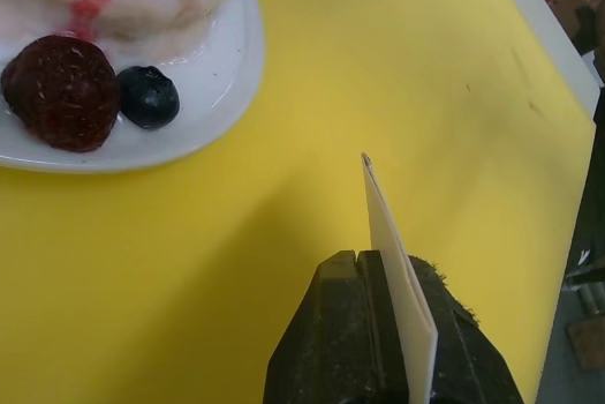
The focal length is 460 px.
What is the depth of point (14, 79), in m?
0.074
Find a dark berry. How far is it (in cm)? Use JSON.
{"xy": [149, 95], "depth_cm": 8.9}
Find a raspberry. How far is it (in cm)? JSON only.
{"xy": [65, 91], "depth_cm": 7.5}
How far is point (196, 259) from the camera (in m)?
0.104
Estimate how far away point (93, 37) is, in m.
0.084
